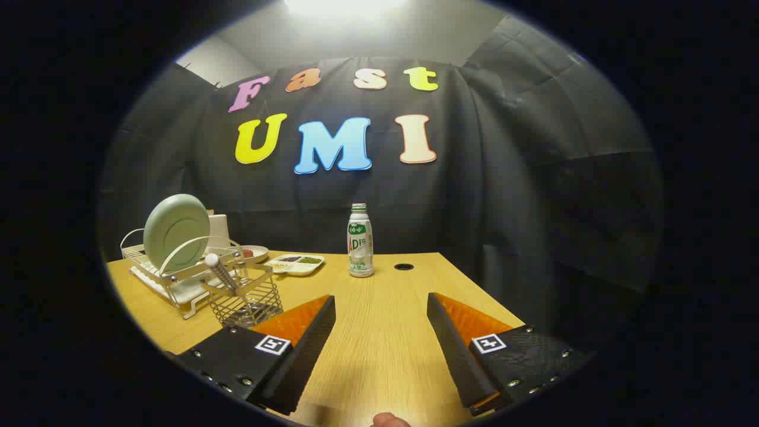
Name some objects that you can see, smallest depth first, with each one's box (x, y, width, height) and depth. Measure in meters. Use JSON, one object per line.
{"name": "white green bottle", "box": [347, 203, 27, 74], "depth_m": 0.448}
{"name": "white divided plate", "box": [265, 254, 60, 22], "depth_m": 0.452}
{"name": "white divided plate", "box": [230, 245, 39, 18], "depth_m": 0.580}
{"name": "colorful letter cutout", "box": [235, 113, 52, 51], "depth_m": 0.728}
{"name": "colorful letter cutout", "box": [353, 68, 34, 22], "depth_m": 0.777}
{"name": "colorful letter cutout", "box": [295, 117, 77, 57], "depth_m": 0.779}
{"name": "colorful letter cutout", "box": [395, 114, 41, 50], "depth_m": 0.794}

